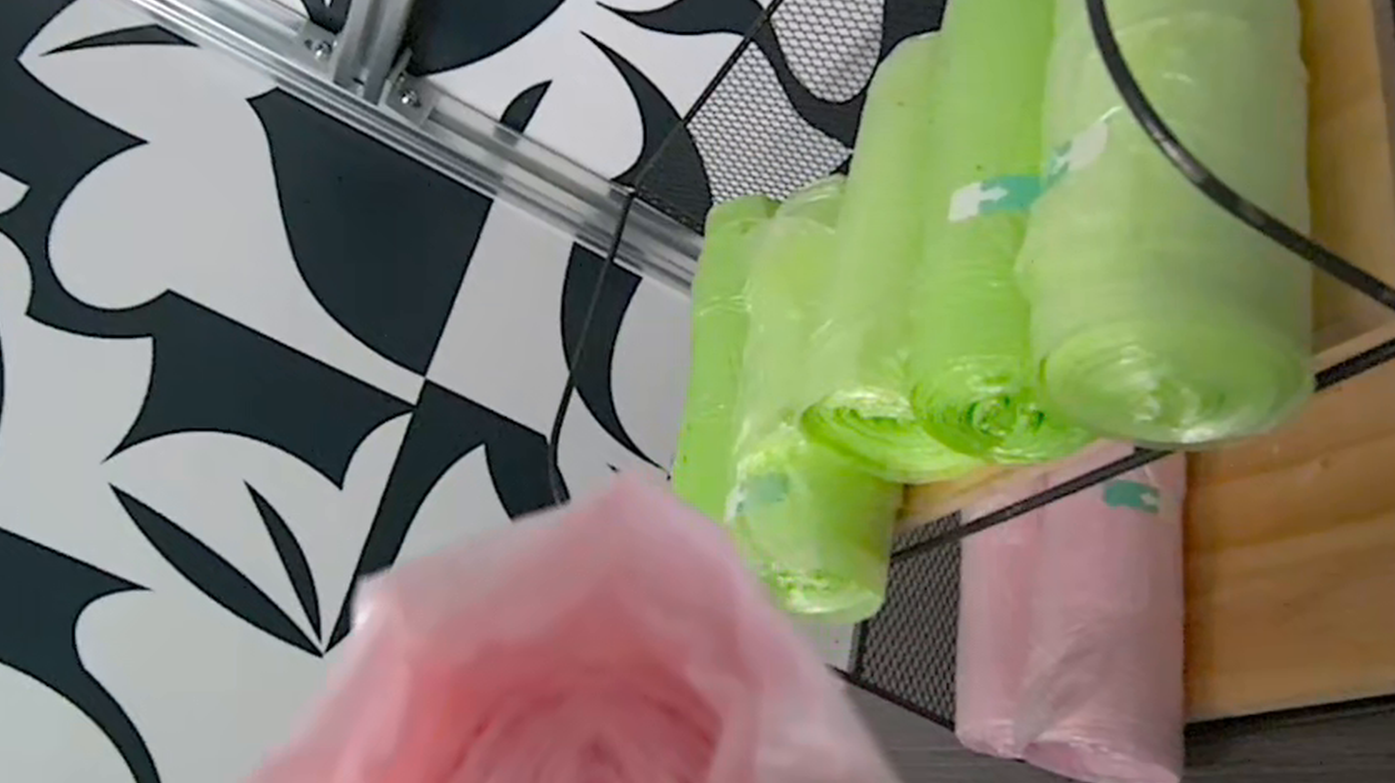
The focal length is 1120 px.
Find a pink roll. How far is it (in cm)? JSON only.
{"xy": [1067, 695], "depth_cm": 40.5}
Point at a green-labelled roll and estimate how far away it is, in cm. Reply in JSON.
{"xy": [989, 410], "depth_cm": 27.5}
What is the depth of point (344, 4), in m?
0.673
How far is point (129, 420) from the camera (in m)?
0.608
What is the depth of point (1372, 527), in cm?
37.3
